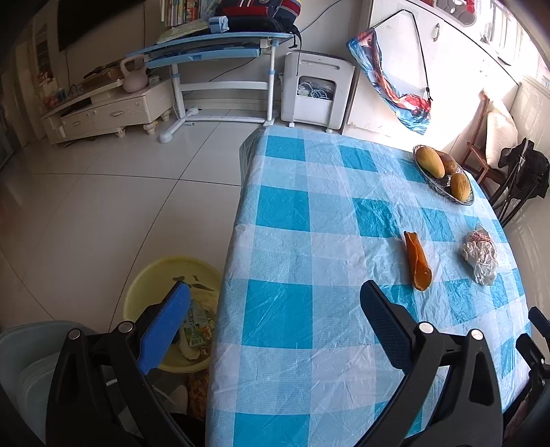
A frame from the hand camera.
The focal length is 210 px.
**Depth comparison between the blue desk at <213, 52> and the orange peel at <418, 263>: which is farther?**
The blue desk.

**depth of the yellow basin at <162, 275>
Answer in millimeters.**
384 millimeters.

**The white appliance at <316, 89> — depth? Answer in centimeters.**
96.8 centimeters.

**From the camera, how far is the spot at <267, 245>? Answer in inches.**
7.7 inches.

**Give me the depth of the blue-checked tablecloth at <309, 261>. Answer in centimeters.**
19.0 centimeters.

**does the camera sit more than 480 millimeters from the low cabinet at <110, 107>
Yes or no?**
Yes.

